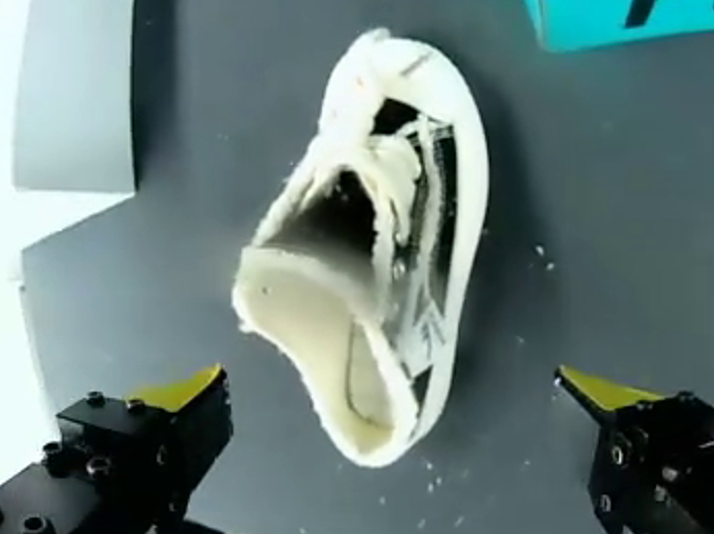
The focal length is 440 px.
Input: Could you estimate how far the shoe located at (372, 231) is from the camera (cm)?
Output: about 20.9 cm
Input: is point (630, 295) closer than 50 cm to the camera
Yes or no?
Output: yes
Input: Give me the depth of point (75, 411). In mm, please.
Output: about 74 mm
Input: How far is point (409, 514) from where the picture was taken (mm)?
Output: about 306 mm
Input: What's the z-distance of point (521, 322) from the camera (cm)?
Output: about 25.7 cm
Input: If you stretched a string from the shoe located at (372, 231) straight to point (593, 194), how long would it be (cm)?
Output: about 13.6 cm
